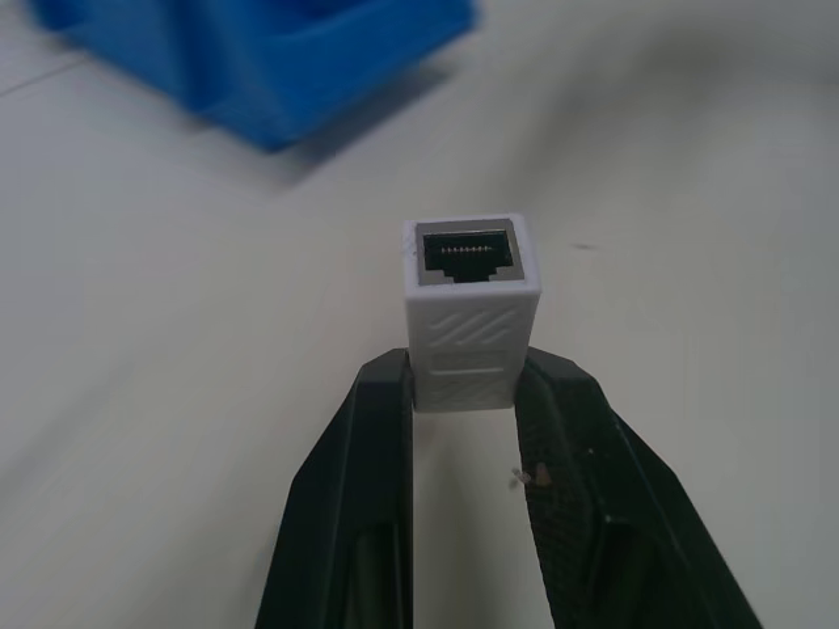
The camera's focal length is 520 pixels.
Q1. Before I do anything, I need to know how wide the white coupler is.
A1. 0.8 inches

